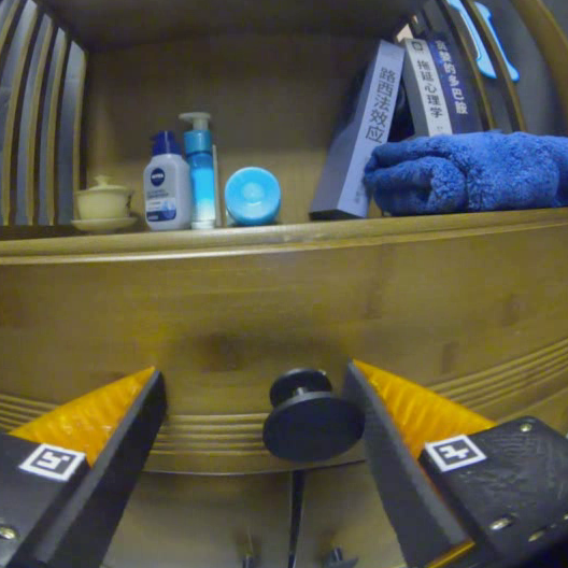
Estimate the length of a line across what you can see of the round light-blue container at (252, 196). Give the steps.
Actual size ≈ 3.0 cm
Opposite edges: (225, 196), (281, 196)
Apparent size = 281 − 225 = 56 px
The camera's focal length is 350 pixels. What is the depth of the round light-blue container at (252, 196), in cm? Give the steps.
Depth = focal length × actual size / apparent size = 350 × 3.0 / 56 = 18.8 cm
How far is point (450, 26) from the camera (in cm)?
31.7
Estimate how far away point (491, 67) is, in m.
0.277
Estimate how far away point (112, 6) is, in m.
0.365
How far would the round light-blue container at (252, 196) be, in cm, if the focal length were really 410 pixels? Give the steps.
Depth = focal length × actual size / apparent size = 410 × 3.0 / 56 = 22.0 cm
